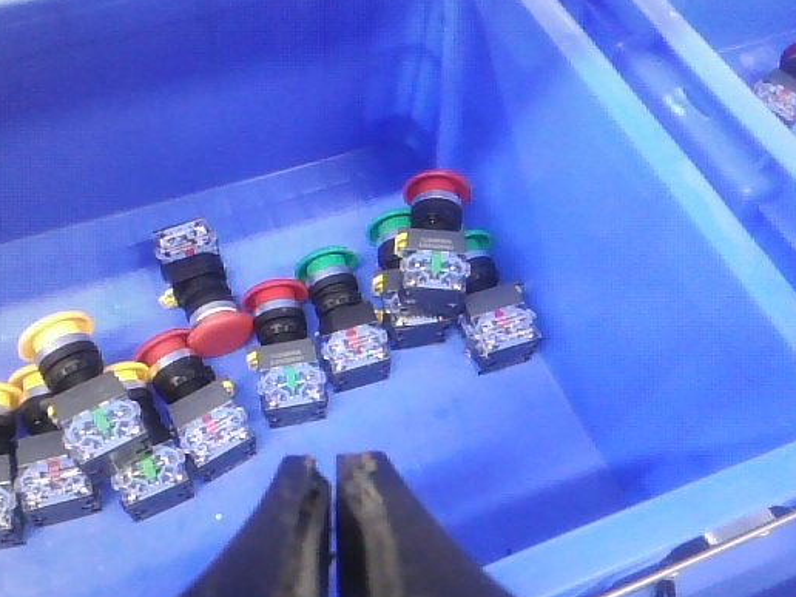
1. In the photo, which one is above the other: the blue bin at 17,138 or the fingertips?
The blue bin at 17,138.
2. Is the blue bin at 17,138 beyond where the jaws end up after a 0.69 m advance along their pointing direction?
nope
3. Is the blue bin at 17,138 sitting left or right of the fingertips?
Left.
